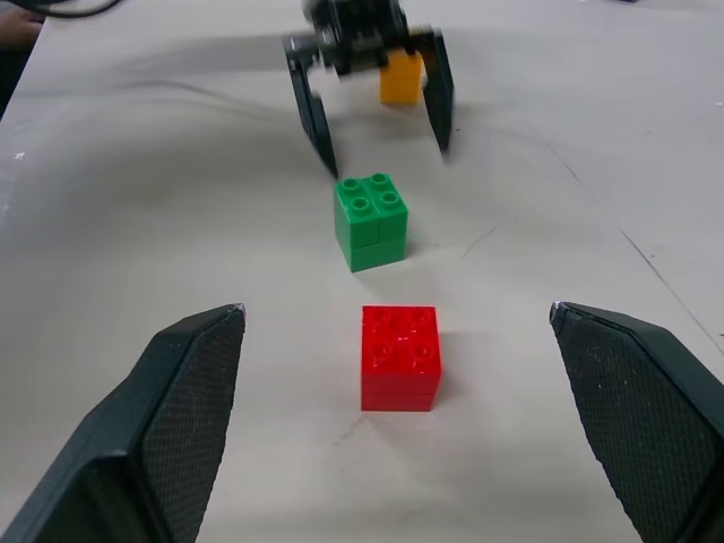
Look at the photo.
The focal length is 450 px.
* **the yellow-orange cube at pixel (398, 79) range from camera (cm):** 32.9
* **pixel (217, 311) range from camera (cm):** 9.2
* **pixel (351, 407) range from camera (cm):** 18.6
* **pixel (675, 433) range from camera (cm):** 6.3
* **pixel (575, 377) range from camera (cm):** 9.2
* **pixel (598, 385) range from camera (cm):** 8.3
